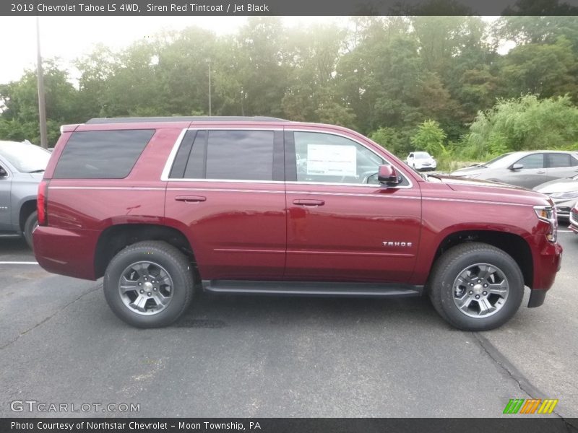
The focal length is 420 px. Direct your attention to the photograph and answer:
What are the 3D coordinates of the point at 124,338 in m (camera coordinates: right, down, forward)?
(-1.50, 1.11, 3.83)

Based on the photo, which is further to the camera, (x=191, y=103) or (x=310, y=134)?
(x=191, y=103)

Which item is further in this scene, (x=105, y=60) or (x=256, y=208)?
(x=105, y=60)

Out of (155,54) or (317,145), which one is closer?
(317,145)

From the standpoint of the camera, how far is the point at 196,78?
1921 inches

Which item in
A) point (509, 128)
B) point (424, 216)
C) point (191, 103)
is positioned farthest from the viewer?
point (191, 103)

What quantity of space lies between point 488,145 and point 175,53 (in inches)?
1460

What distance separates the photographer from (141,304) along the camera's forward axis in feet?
13.1

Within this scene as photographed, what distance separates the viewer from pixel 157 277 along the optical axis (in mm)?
4008

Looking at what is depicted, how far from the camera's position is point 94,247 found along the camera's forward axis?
13.0 feet

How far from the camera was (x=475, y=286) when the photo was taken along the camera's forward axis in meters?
3.89

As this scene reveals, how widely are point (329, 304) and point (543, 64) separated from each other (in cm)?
4754

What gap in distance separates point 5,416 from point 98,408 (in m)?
0.57

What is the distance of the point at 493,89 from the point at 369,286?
50.9 metres

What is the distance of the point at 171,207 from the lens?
3.84 m

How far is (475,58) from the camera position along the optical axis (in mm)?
51281

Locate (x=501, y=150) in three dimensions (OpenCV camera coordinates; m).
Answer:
(13.18, -4.09, 25.95)

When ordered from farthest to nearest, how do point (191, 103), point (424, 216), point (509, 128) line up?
point (191, 103)
point (509, 128)
point (424, 216)

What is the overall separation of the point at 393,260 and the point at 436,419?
58.5 inches

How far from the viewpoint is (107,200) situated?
388 centimetres

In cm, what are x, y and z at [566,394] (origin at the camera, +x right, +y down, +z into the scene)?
(195, 125, 294)

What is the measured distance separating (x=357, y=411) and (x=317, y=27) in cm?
5627

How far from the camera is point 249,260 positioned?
3918 mm
